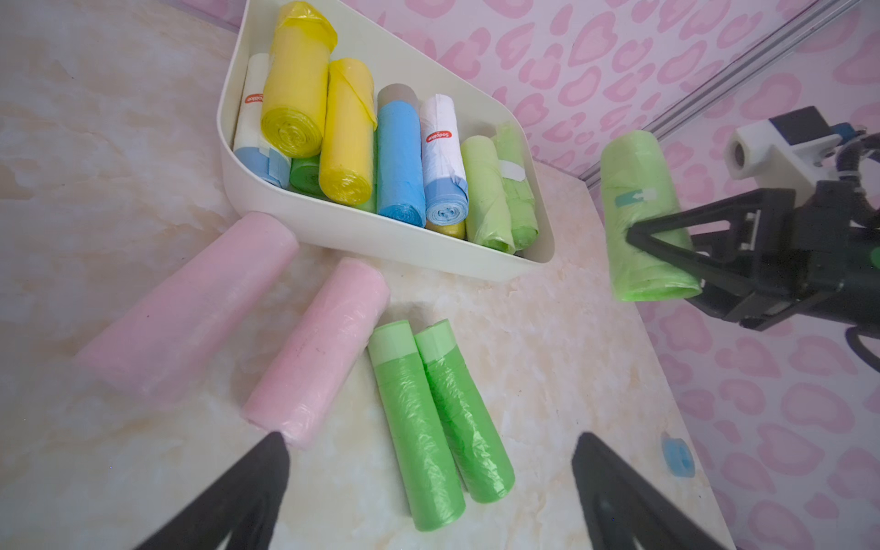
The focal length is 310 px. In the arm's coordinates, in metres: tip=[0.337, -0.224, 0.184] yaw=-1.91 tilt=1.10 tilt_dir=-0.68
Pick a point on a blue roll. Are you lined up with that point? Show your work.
Blue roll: at (401, 184)
Going straight down, the gripper lands at: (297, 458)
Error right in the picture ≈ 0.027 m
Error up in the picture ≈ 0.193 m
Picture right, in the arm's axes = (cos(yaw), sin(yaw)) = (cos(-1.91), sin(-1.91)) = (-0.333, -0.943)
Picture up, in the arm's axes = (-sin(yaw), cos(yaw)) = (0.943, -0.333)
Move = error right × picture right + error up × picture up = 0.027 × (-0.333, -0.943) + 0.193 × (0.943, -0.333) = (0.173, -0.090) m
New position = tip + move = (0.337, -0.224) + (0.173, -0.090) = (0.510, -0.314) m
Distance to move = √(0.173² + (-0.090)²) = 0.195 m
Lined up (within 0.02 m)? 0.195 ≥ 0.02, so no
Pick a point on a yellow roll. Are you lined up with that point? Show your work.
Yellow roll: at (304, 42)
Going straight down, the gripper lands at: (297, 458)
Error right in the picture ≈ -0.076 m (as if seen from straight overhead; perspective puts the point's pixel right of the landing spot)
Error up in the picture ≈ 0.289 m
Picture right, in the arm's axes = (cos(yaw), sin(yaw)) = (cos(-1.91), sin(-1.91)) = (-0.333, -0.943)
Picture up, in the arm's axes = (-sin(yaw), cos(yaw)) = (0.943, -0.333)
Move = error right × picture right + error up × picture up = -0.076 × (-0.333, -0.943) + 0.289 × (0.943, -0.333) = (0.298, -0.025) m
New position = tip + move = (0.337, -0.224) + (0.298, -0.025) = (0.635, -0.249) m
Distance to move = √(0.298² + (-0.025)²) = 0.299 m
Lined up (within 0.02 m)? 0.299 ≥ 0.02, so no
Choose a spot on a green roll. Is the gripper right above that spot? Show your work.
Green roll: at (472, 434)
Going straight down, the gripper lands at: (297, 458)
Error right in the picture ≈ 0.131 m
Error up in the picture ≈ 0.017 m
Picture right, in the arm's axes = (cos(yaw), sin(yaw)) = (cos(-1.91), sin(-1.91)) = (-0.333, -0.943)
Picture up, in the arm's axes = (-sin(yaw), cos(yaw)) = (0.943, -0.333)
Move = error right × picture right + error up × picture up = 0.131 × (-0.333, -0.943) + 0.017 × (0.943, -0.333) = (-0.028, -0.129) m
New position = tip + move = (0.337, -0.224) + (-0.028, -0.129) = (0.309, -0.353) m
Distance to move = √((-0.028)² + (-0.129)²) = 0.132 m
Lined up (within 0.02 m)? 0.132 ≥ 0.02, so no
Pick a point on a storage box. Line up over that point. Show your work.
Storage box: at (325, 224)
Going straight down, the gripper lands at: (297, 458)
Error right in the picture ≈ -0.023 m (as if seen from straight overhead; perspective puts the point's pixel right of the landing spot)
Error up in the picture ≈ 0.152 m
Picture right, in the arm's axes = (cos(yaw), sin(yaw)) = (cos(-1.91), sin(-1.91)) = (-0.333, -0.943)
Picture up, in the arm's axes = (-sin(yaw), cos(yaw)) = (0.943, -0.333)
Move = error right × picture right + error up × picture up = -0.023 × (-0.333, -0.943) + 0.152 × (0.943, -0.333) = (0.151, -0.029) m
New position = tip + move = (0.337, -0.224) + (0.151, -0.029) = (0.488, -0.253) m
Distance to move = √(0.151² + (-0.029)²) = 0.154 m
Lined up before the move (within 0.02 m)? 0.154 ≥ 0.02, so no
